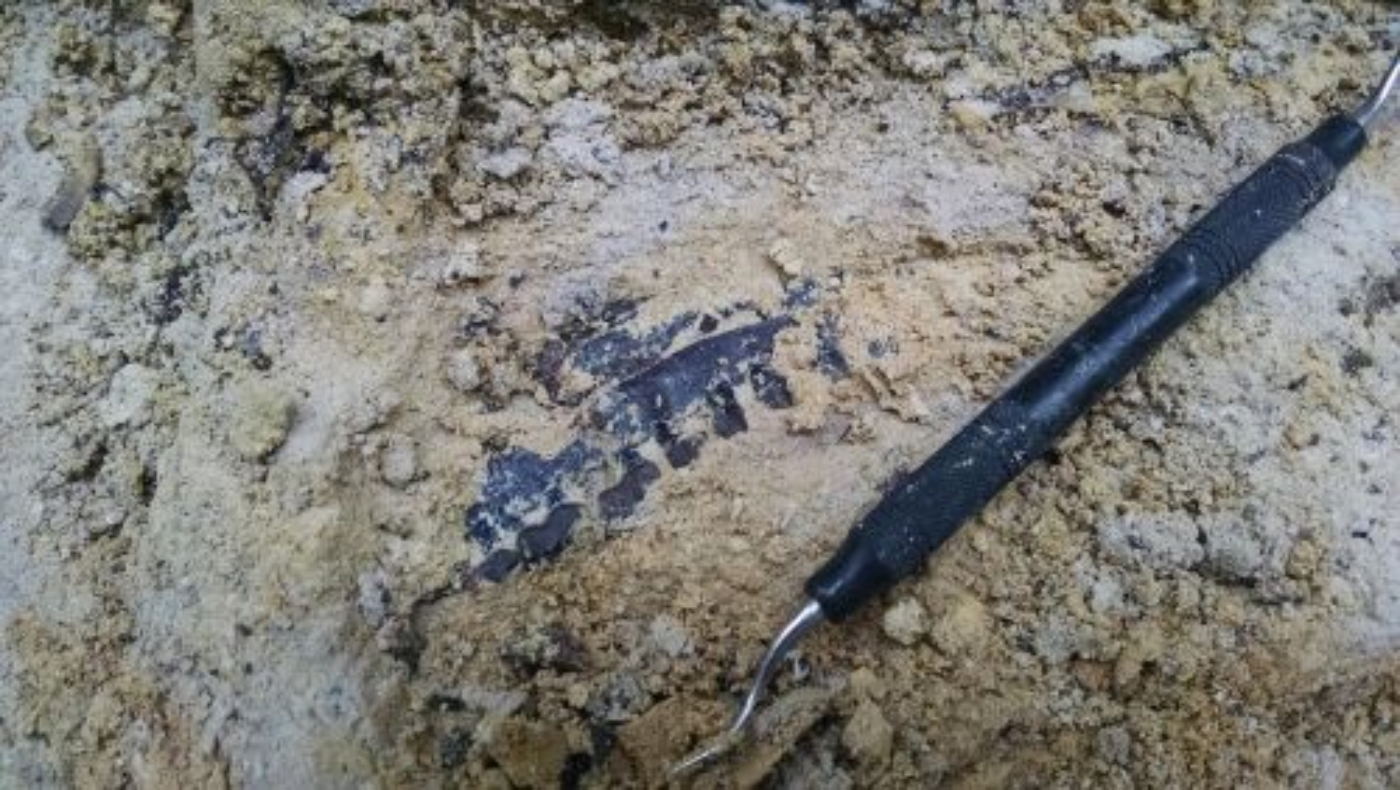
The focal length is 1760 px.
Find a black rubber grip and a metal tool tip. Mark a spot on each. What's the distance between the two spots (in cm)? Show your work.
Black rubber grip: at (1082, 371), depth ≈ 26.3 cm
Metal tool tip: at (754, 690), depth ≈ 24.7 cm
Gap across the image ≈ 6.7 cm
Depth gap = 26.3 − 24.7 = 1.6 cm
Straight-line distance = √(gap across the image² + depth gap²) = √(6.7² + 1.6²) = 6.9 cm
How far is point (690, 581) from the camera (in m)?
0.26
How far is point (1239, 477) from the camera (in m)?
0.27
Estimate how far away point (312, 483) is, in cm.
25.8
